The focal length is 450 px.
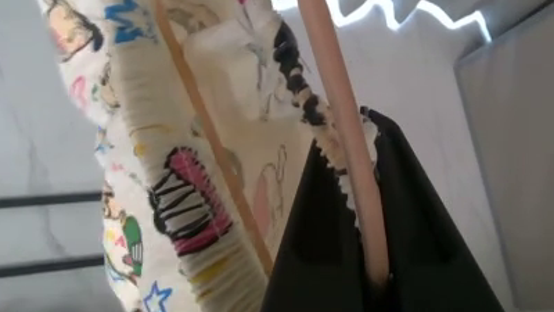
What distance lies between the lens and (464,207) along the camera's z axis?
134.0 cm

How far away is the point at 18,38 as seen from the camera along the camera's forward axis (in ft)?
3.600

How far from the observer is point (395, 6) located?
1385mm

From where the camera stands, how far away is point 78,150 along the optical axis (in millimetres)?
1071

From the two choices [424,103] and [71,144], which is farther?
[424,103]

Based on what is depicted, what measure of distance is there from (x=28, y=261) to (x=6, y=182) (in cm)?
17.9

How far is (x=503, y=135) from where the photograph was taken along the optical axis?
1.300 metres

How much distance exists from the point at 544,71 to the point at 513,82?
105 mm

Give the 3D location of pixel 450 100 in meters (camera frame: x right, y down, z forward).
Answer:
(0.568, -0.183, 1.418)

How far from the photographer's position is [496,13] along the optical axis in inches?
55.71

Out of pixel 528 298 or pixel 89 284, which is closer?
pixel 89 284

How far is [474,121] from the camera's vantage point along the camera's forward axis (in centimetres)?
140.3

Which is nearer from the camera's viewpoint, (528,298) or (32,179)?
(32,179)

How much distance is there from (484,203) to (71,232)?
3.757 ft

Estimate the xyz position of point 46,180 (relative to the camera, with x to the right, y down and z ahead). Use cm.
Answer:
(-51.1, 5.3, 103.8)

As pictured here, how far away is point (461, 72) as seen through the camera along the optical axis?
56.77 inches

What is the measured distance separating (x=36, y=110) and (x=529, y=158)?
50.80 inches

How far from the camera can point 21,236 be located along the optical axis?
99.8cm

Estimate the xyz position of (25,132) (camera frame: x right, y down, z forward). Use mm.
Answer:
(-567, -55, 1052)

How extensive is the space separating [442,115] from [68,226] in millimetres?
1089

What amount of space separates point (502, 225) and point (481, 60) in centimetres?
52.2
